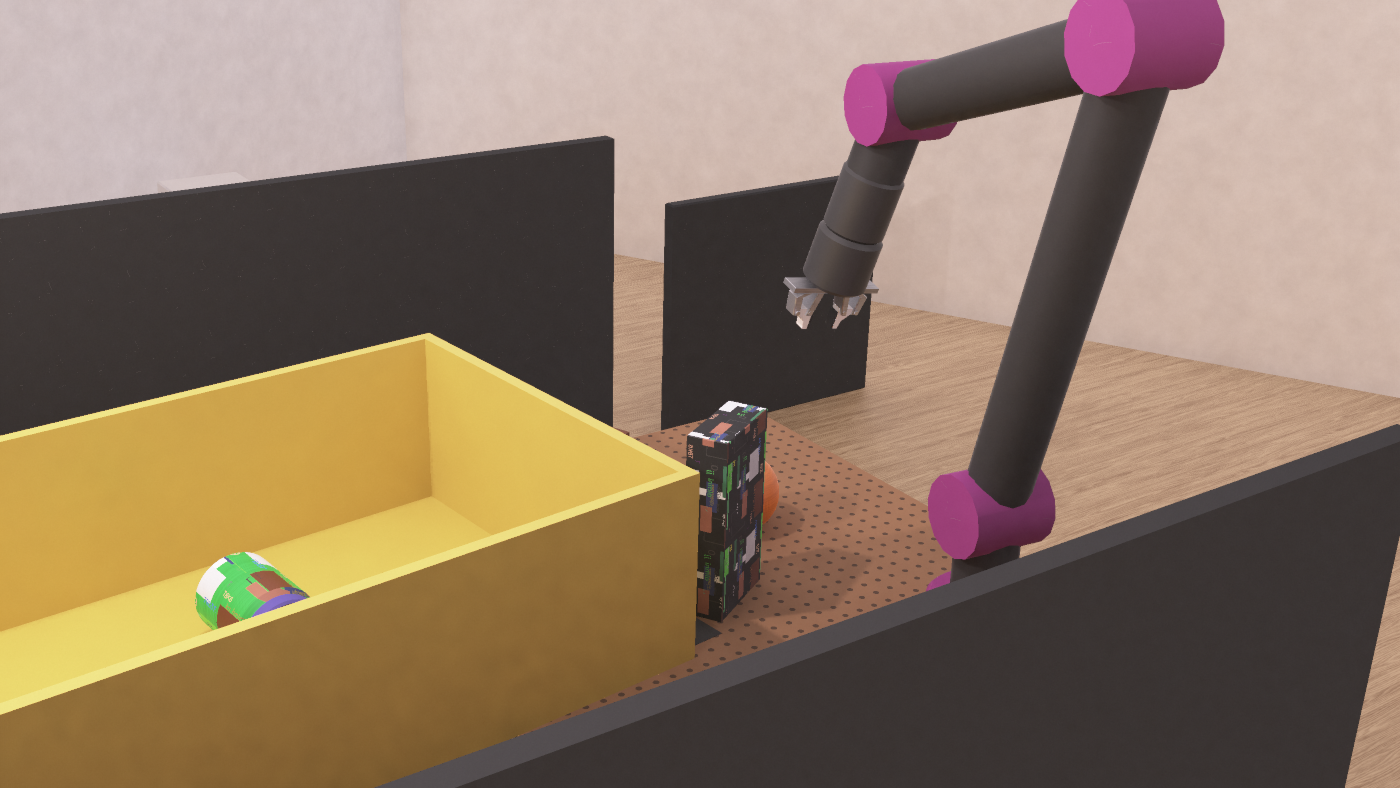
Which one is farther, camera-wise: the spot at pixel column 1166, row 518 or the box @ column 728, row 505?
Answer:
box @ column 728, row 505
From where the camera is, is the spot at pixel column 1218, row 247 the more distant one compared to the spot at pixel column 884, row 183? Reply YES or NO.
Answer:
YES
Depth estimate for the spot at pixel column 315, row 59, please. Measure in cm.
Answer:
493
